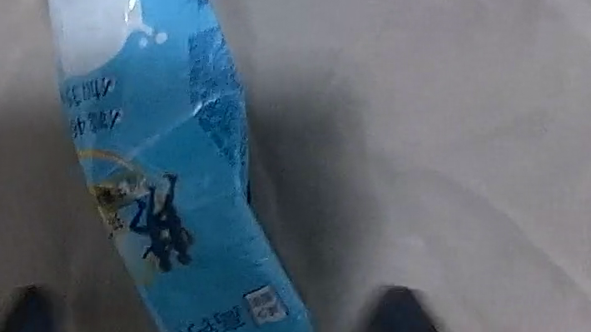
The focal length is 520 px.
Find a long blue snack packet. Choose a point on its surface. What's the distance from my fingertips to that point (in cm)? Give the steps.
Where the fingertips would meet: at (224, 297), depth ≈ 12.9 cm
Long blue snack packet: at (172, 126), depth ≈ 7.9 cm
Forward = object depth - fingertip depth = 7.9 - 12.9 = -5.0 cm
Right of the fingertips ≈ -0.8 cm
Down from the fingertips ≈ -4.1 cm
Distance = sqrt(forward^2 + right^2 + down^2) = sqrt((-5.0)^2 + (-0.8)^2 + (-4.1)^2) = 6.5 cm
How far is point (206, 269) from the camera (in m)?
0.083
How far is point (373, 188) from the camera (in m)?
0.100
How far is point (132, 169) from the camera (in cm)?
8.0
